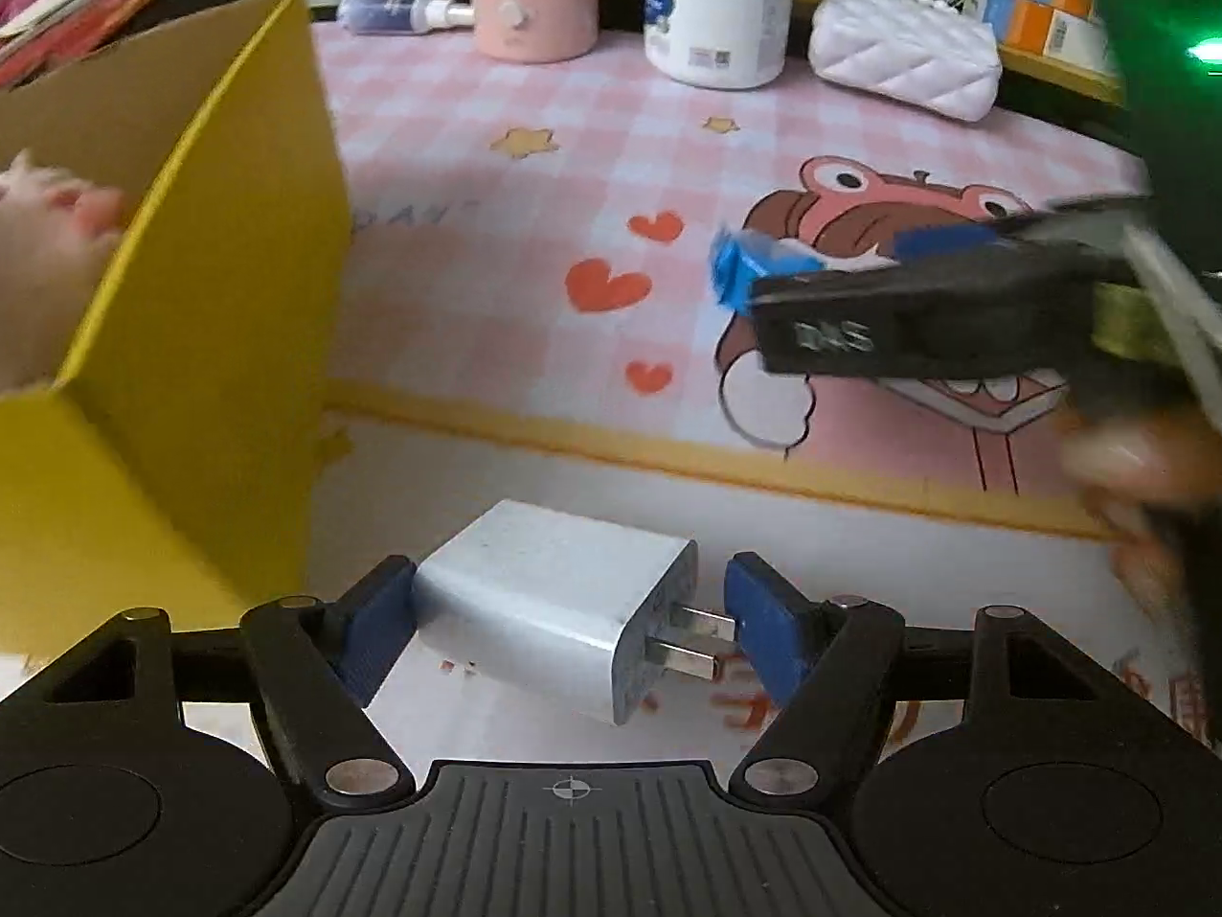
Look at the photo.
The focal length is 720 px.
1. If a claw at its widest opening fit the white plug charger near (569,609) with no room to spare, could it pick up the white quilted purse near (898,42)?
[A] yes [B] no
B
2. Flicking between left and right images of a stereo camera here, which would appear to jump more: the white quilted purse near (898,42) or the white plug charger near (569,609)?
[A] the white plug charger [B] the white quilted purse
A
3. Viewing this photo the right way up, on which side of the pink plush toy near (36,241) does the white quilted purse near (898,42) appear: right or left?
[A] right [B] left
A
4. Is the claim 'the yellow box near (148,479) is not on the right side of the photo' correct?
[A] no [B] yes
B
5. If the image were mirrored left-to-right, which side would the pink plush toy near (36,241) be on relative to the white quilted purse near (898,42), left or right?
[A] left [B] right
B
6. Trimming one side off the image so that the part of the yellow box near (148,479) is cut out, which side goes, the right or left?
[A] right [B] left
B
